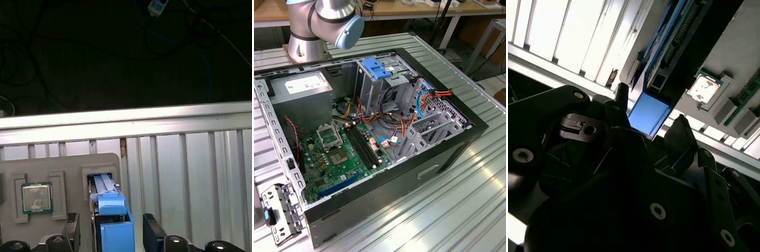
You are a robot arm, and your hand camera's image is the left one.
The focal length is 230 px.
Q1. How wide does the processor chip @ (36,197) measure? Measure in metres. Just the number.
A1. 0.036

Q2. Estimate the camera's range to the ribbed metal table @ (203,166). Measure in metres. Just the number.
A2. 0.305

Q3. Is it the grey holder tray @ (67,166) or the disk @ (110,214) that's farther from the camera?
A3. grey holder tray

